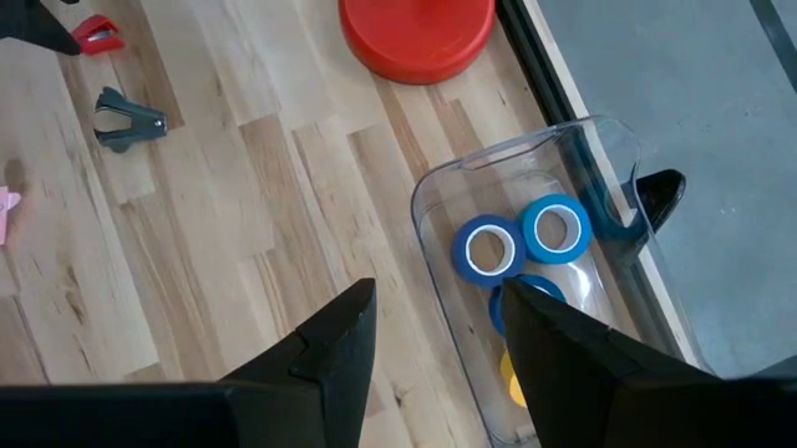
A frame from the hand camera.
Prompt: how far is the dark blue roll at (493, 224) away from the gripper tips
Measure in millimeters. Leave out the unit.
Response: 247

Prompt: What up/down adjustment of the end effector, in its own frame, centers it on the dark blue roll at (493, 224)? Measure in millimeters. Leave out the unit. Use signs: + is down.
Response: 66

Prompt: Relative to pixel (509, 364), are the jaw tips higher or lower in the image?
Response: higher

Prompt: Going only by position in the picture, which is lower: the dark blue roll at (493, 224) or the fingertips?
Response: the fingertips

